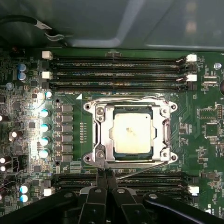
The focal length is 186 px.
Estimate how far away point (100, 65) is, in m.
0.20
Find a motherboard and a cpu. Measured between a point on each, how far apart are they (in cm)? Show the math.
Motherboard: pixel (7, 70), depth ≈ 19.7 cm
Cpu: pixel (133, 134), depth ≈ 19.6 cm
Offset across the image ≈ 15.0 cm
Depth offset = 19.7 − 19.6 = 0.1 cm
Straight-line distance = √(offset across the image² + depth offset²) = √(15.0² + 0.1²) = 15.0 cm
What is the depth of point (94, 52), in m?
0.20
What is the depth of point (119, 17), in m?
0.15
